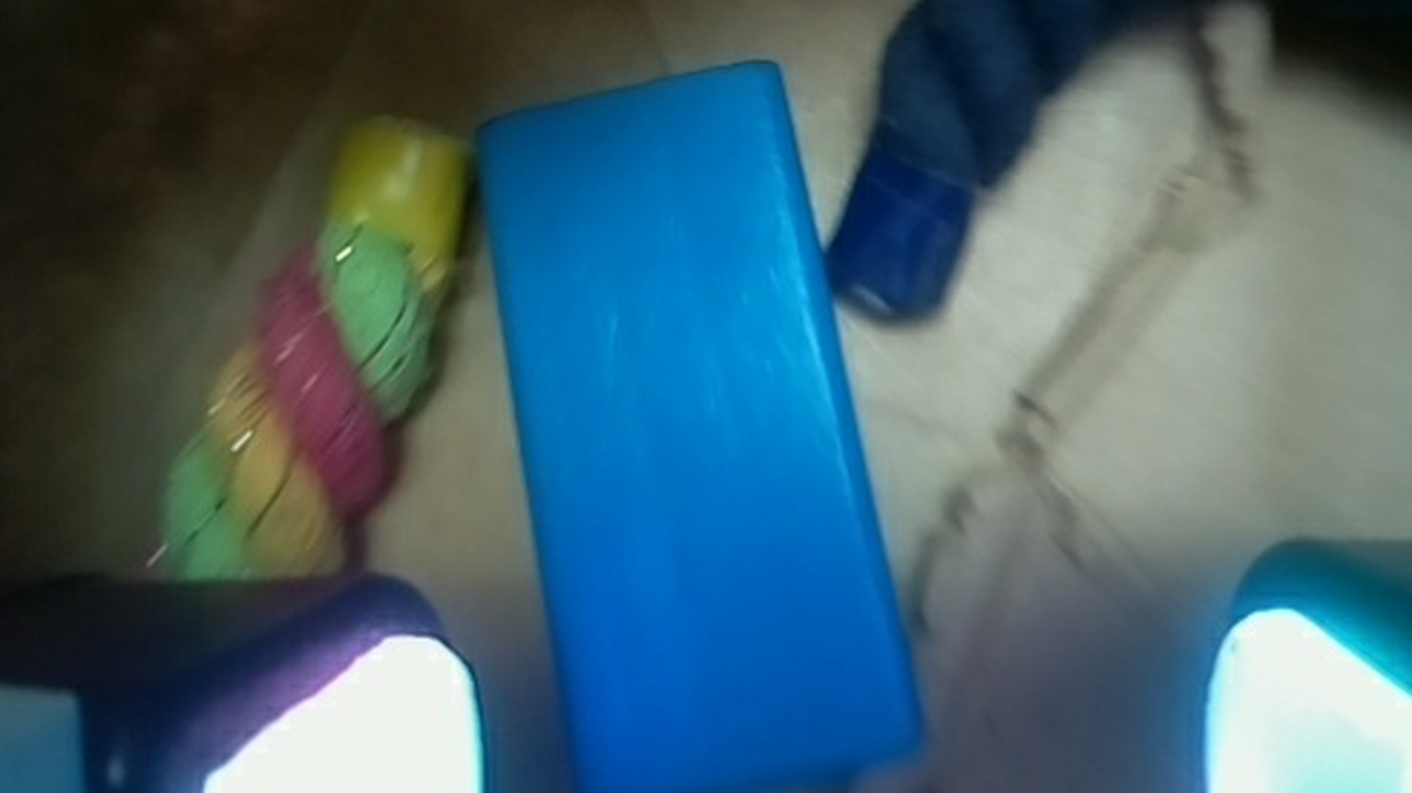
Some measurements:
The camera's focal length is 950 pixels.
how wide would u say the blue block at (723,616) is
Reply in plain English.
Around 3.1 cm across.
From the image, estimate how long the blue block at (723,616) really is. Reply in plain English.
It's 6.8 cm long.
